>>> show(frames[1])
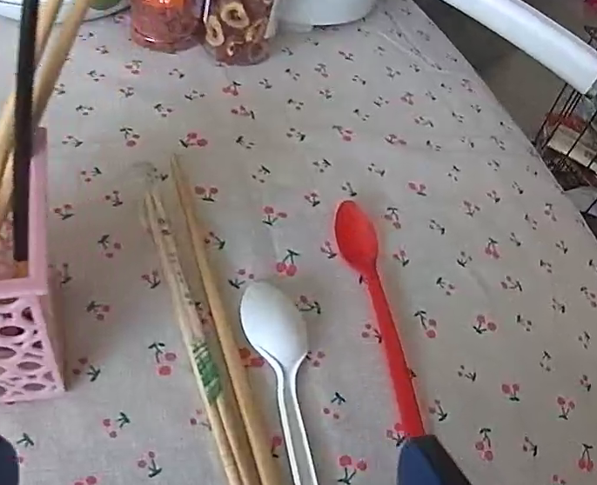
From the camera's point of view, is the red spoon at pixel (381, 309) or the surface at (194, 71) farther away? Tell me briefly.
It's the surface at (194, 71).
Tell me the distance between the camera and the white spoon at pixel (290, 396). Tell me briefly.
24.9 centimetres from the camera.
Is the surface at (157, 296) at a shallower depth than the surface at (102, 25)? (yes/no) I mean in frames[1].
yes
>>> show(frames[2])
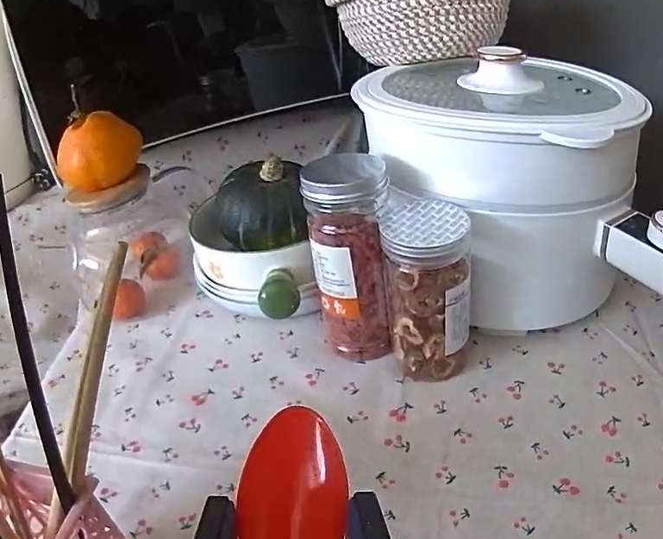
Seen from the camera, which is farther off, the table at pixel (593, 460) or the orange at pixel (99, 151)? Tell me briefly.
The orange is further.
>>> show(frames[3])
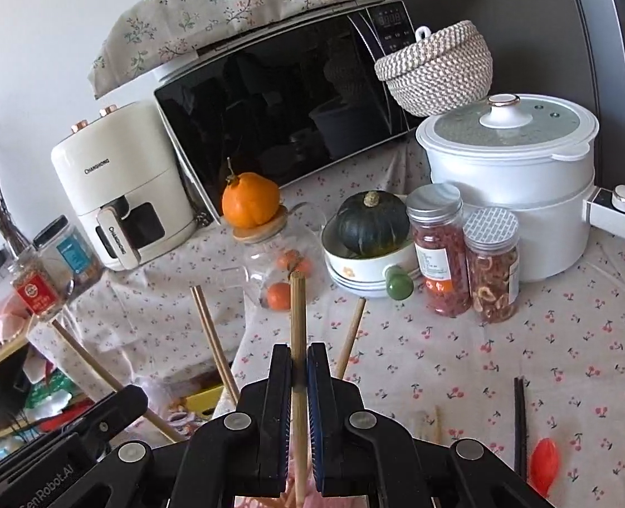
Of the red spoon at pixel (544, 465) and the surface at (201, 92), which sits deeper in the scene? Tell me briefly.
That would be the surface at (201, 92).
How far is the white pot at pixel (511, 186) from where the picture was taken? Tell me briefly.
I'd estimate 29.1 centimetres.
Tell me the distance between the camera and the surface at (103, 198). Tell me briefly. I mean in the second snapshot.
Close to 43.7 centimetres.
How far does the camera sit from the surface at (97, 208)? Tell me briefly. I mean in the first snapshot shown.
Roughly 28.6 centimetres from the viewpoint.
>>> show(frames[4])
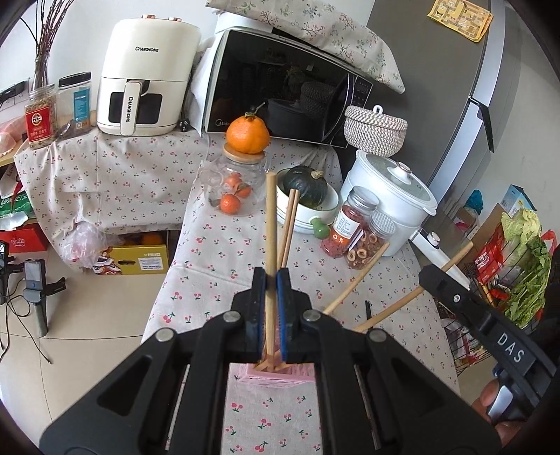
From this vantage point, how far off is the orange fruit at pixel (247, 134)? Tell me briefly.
Around 35.3 centimetres.
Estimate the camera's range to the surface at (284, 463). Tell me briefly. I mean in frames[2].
I'd estimate 11.4 centimetres.
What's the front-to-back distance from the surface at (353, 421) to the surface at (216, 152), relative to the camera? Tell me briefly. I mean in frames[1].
by 8.4 centimetres
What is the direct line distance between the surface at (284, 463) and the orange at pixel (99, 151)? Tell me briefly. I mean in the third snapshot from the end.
Roughly 38.6 centimetres.
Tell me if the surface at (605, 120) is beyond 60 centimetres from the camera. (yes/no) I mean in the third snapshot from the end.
no
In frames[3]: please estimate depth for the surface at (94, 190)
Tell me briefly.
About 51.3 centimetres.
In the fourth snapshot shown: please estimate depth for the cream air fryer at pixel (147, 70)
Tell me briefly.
Estimated at 31.3 centimetres.
